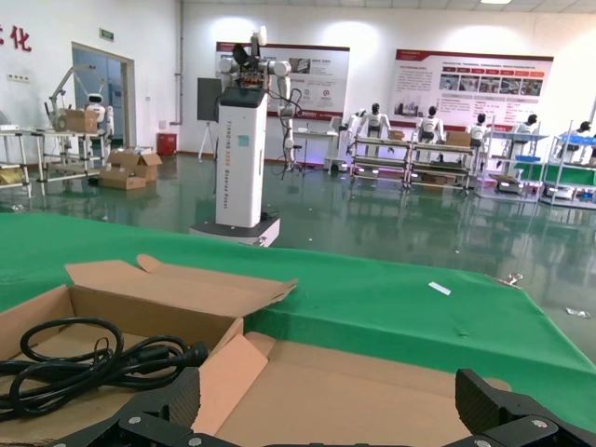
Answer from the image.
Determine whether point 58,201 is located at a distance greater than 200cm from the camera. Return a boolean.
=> True
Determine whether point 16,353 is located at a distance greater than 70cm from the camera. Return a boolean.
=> False
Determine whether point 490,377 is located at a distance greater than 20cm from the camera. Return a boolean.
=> True
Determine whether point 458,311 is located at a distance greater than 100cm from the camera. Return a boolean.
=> False
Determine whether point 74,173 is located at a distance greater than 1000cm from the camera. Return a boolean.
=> False
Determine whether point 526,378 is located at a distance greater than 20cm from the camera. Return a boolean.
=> True
